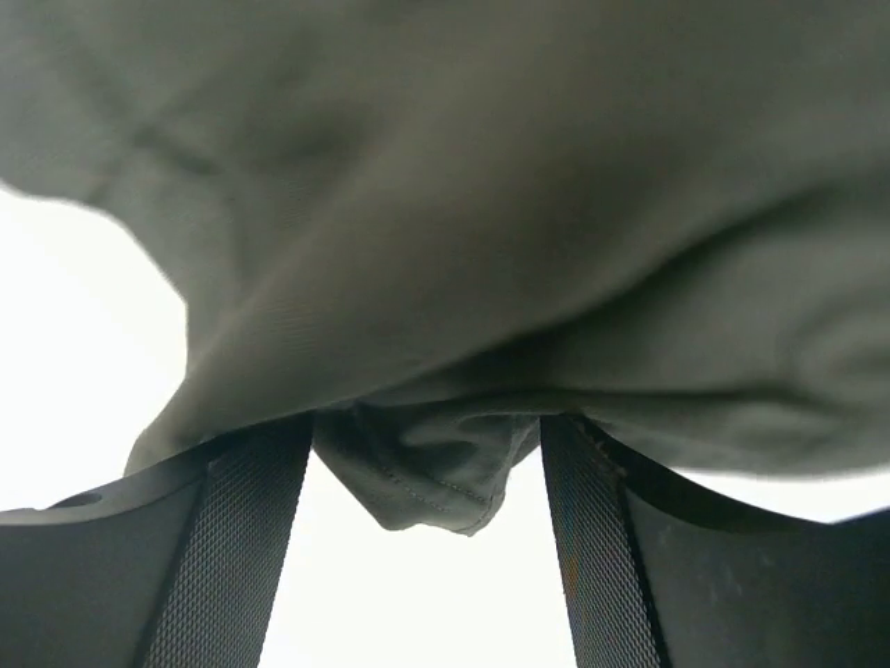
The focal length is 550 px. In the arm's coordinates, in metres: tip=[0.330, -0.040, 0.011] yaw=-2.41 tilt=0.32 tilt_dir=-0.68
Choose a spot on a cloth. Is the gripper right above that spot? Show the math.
Cloth: at (440, 223)
Where the gripper would land: (422, 400)
Offset right in the image ≈ 0.006 m
Offset up in the image ≈ 0.055 m
Image right, in the arm's axes = (cos(yaw), sin(yaw)) = (cos(-2.41), sin(-2.41)) = (-0.744, -0.668)
Image up, in the arm's axes = (-sin(yaw), cos(yaw)) = (0.668, -0.744)
Move = offset right × image right + offset up × image up = 0.006 × (-0.744, -0.668) + 0.055 × (0.668, -0.744) = (0.032, -0.045) m
New position = tip + move = (0.330, -0.040) + (0.032, -0.045) = (0.362, -0.085) m
Length of the move = √(0.032² + (-0.045)²) = 0.055 m
Lined up (within 0.02 m)? 0.055 ≥ 0.02, so no
